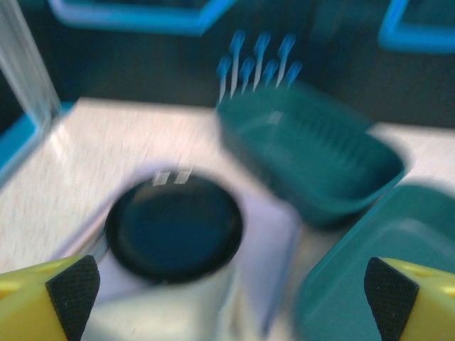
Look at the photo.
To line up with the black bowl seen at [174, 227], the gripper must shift left.
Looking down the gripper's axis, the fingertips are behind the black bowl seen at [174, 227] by 18 centimeters.
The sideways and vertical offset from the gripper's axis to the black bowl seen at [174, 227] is 6 centimeters to the left and 13 centimeters down.
